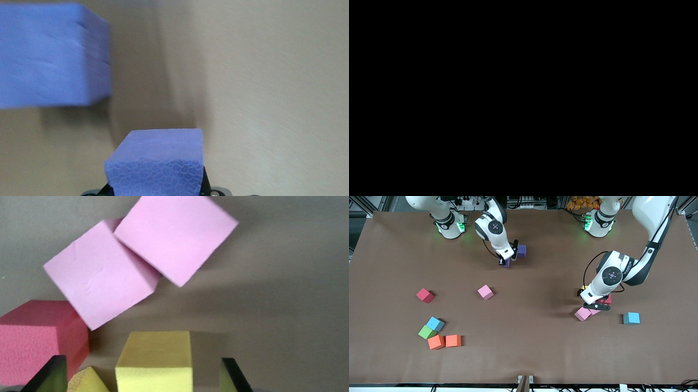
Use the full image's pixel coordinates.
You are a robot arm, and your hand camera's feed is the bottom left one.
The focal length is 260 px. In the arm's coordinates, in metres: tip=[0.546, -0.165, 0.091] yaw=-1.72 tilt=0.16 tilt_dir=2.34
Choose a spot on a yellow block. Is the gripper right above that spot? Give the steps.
Yellow block: at (155, 377)
Going straight down, the gripper lands at: (160, 312)
Offset right in the image ~ 0.001 m
Offset up in the image ~ -0.029 m
Image right, in the arm's axes = (cos(yaw), sin(yaw)) = (cos(-1.72), sin(-1.72)) = (-0.149, -0.989)
Image up, in the arm's axes = (-sin(yaw), cos(yaw)) = (0.989, -0.149)
Move = offset right * image right + offset up * image up = 0.001 * (-0.149, -0.989) + (-0.029) * (0.989, -0.149) = (-0.029, 0.003) m
New position = tip + move = (0.546, -0.165) + (-0.029, 0.003) = (0.517, -0.162) m
Distance to move = sqrt((-0.029)**2 + 0.003**2) = 0.029 m
Lined up (within 0.02 m)? 0.029 >= 0.02, so no
